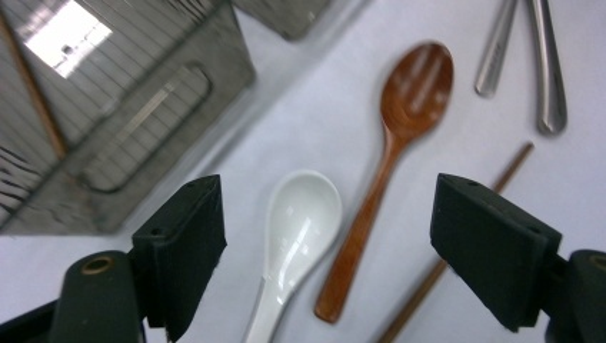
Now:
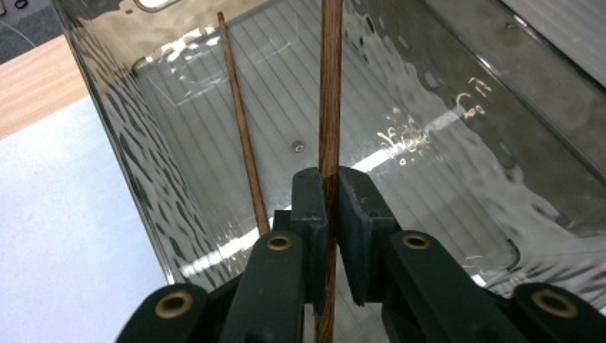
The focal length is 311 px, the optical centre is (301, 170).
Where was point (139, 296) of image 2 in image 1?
out of view
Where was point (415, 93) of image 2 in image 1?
out of view
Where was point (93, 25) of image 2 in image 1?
out of view
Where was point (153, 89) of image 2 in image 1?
out of view
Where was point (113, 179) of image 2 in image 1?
out of view
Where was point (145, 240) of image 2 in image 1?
out of view
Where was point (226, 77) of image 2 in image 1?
out of view
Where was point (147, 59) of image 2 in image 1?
out of view
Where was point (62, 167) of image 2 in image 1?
out of view
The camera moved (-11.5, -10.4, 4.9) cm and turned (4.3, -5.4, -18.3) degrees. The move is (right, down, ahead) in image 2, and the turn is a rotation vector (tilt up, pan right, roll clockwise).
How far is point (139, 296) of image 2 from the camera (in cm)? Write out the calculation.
In image 1: out of view, so can't triangulate
Depth by eye: about 18.1 cm
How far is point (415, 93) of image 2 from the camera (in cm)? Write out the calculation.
In image 1: out of view, so can't triangulate
Depth by eye: about 18.6 cm
